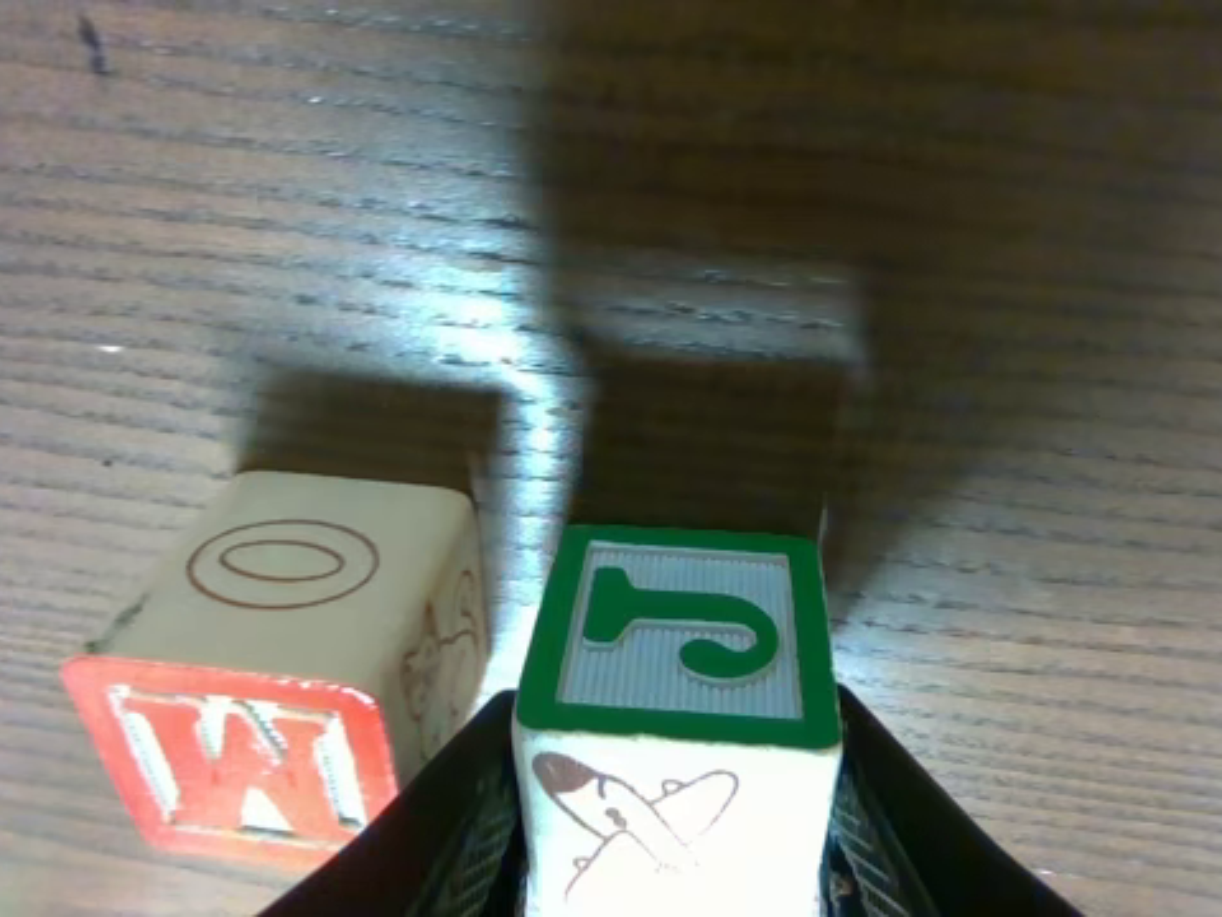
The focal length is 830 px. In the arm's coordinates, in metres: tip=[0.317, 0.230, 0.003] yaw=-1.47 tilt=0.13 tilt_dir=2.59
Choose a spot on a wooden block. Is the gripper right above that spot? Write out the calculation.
Wooden block: pixel (686, 635)
Spot straight below the gripper: (655, 759)
Error right in the picture ≈ 0.003 m
Error up in the picture ≈ 0.023 m
Picture right, in the arm's axes = (cos(yaw), sin(yaw)) = (cos(-1.47), sin(-1.47)) = (0.101, -0.995)
Picture up, in the arm's axes = (-sin(yaw), cos(yaw)) = (0.995, 0.101)
Move = error right × picture right + error up × picture up = 0.003 × (0.101, -0.995) + 0.023 × (0.995, 0.101) = (0.023, -0.001) m
Target = tip + move = (0.317, 0.230) + (0.023, -0.001) = (0.340, 0.229) m
Distance to move = √(0.023² + (-0.001)²) = 0.023 m
Lined up (within 0.02 m)? 0.023 ≥ 0.02, so no
